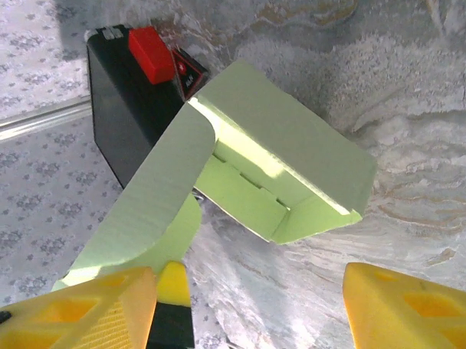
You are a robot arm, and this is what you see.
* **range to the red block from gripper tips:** 12.8 inches
